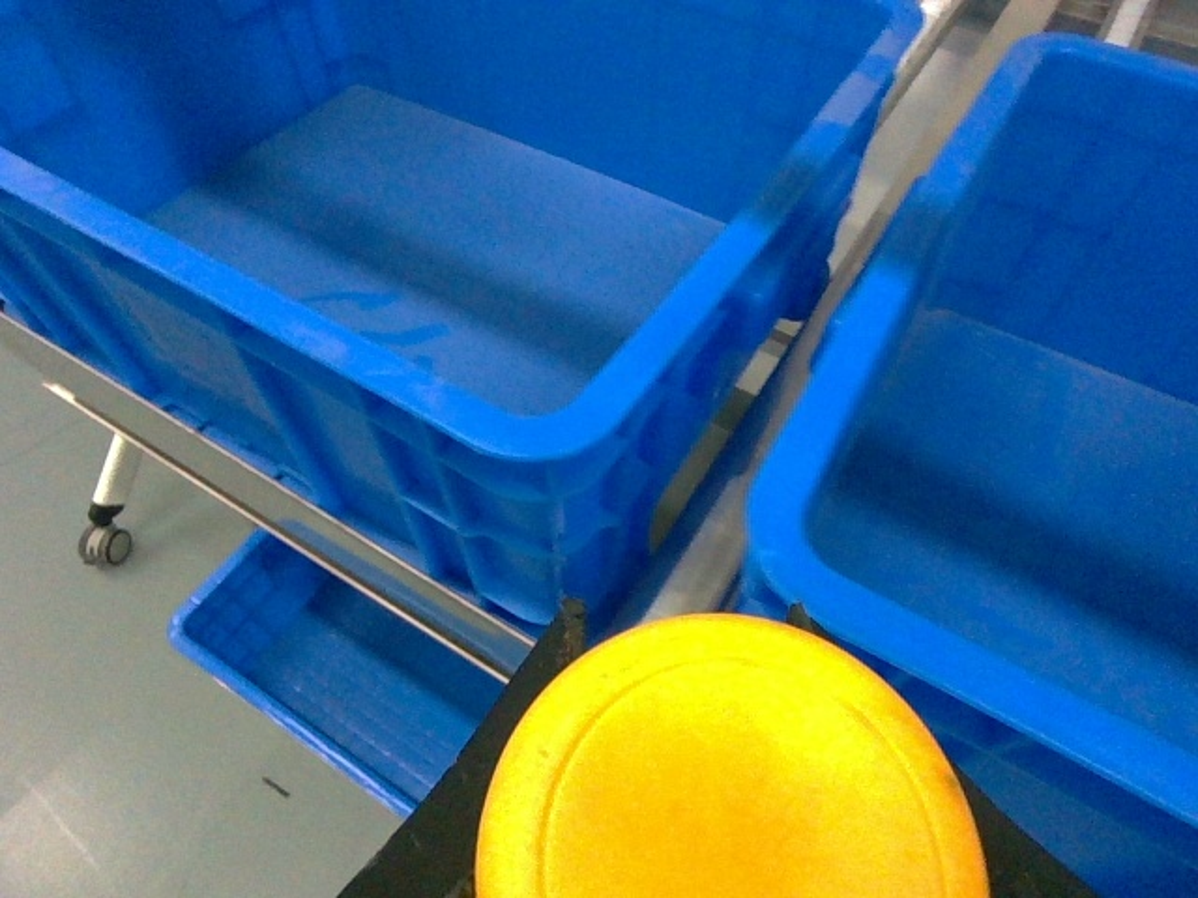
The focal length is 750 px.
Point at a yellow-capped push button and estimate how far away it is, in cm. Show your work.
Location: (732, 767)
Endpoints: (500, 755), (944, 755)
Span in the image = 944 − 500 = 444 px
Real span ≈ 3.8 cm
Distance from the camera = focal length × real span ÷ span in the image = 750 × 3.8 ÷ 444 = 6.4 cm
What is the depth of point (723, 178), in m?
0.473
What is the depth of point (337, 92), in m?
0.567
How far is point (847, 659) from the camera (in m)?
0.072
